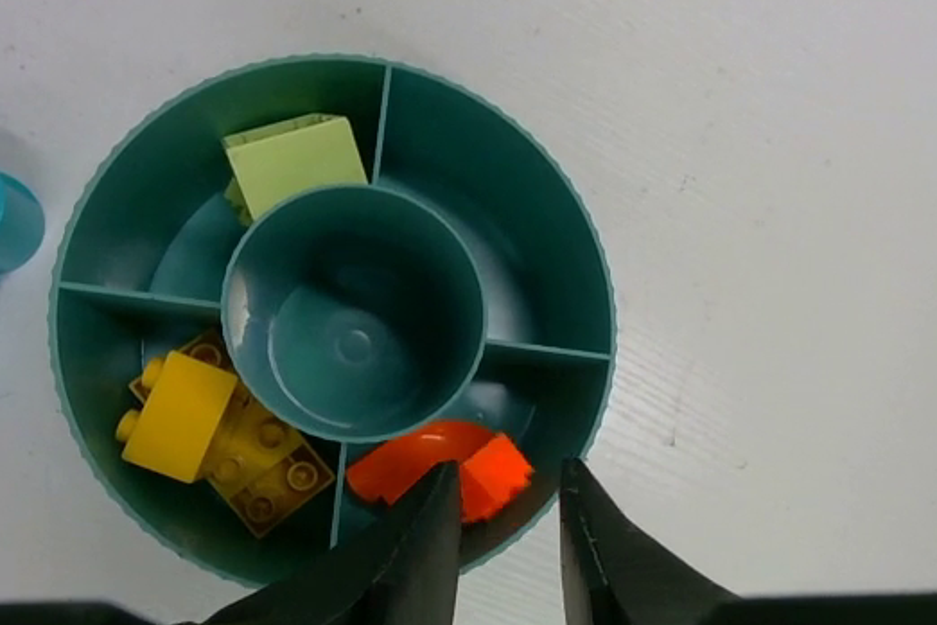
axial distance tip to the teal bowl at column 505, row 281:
0.12 meters
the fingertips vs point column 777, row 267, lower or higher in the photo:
lower
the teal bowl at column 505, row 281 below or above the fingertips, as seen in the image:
above
